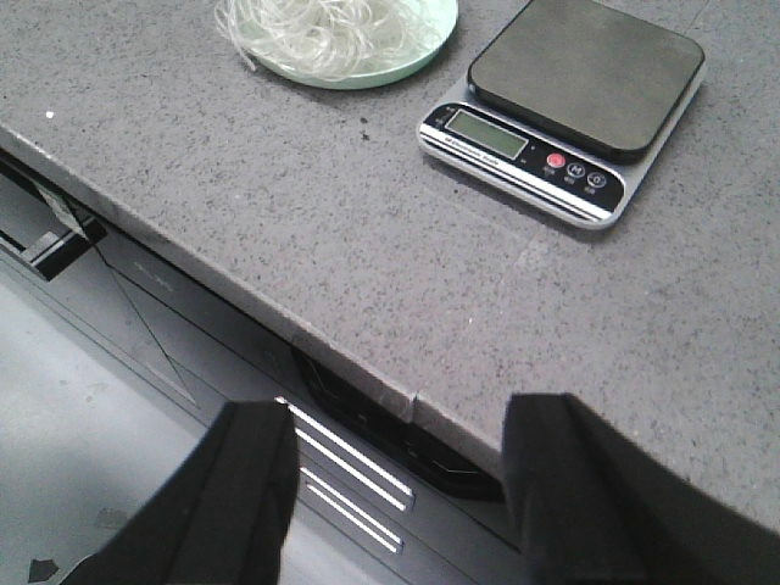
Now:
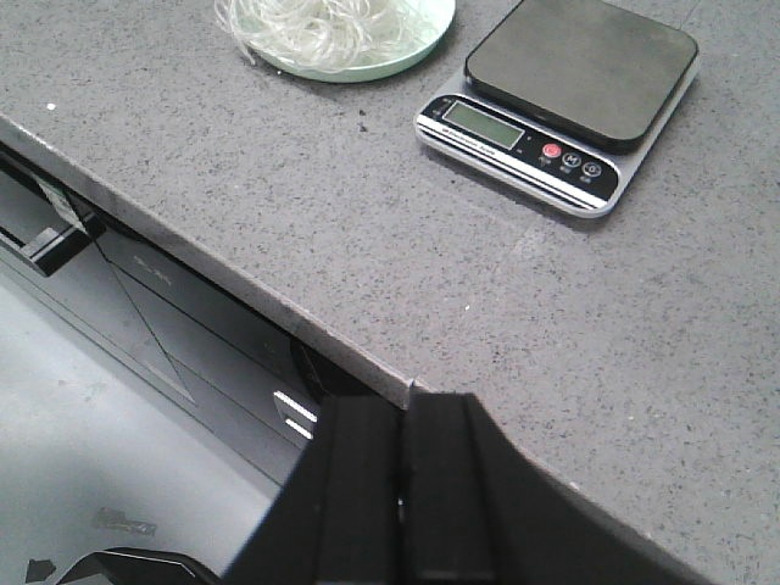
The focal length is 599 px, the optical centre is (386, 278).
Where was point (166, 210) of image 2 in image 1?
[166, 220]
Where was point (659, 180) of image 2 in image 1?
[665, 190]
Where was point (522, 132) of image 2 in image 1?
[526, 141]
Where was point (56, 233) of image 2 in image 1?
[56, 237]
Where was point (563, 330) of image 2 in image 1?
[567, 344]
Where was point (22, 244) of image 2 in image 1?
[23, 248]
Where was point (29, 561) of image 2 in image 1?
[31, 561]
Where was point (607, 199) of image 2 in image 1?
[612, 210]
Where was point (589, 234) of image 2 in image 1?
[593, 245]
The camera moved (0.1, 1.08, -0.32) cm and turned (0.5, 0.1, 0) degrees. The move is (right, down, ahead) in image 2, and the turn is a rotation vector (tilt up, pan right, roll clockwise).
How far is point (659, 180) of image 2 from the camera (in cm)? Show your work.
Same point in image 1: (665, 190)
Lens distortion: small
Corrected for the turn = (665, 190) rotated by (-0.5, -0.1, 0) degrees = (663, 195)
Shift in y = 195 - 180 = 15 px
Pixels from centre = 195 - 278 = -83 px
Depth = (focal length · move down - pixels from centre · move ahead) / shift = (599 · 1.08 - (-83) · (-0.32)) / 15 = (646.92 - 26.56) / 15 = 620.36 / 15 = 41.4 cm
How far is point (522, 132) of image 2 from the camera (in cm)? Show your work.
Same point in image 1: (526, 141)
Lens distortion: small
Corrected for the turn = (526, 141) rotated by (-0.5, -0.1, 0) degrees = (525, 147)
Shift in y = 147 - 132 = 15 px
Pixels from centre = 147 - 278 = -131 px
Depth = (focal length · move down - pixels from centre · move ahead) / shift = (599 · 1.08 - (-131) · (-0.32)) / 15 = (646.92 - 41.92) / 15 = 605 / 15 = 40.3 cm
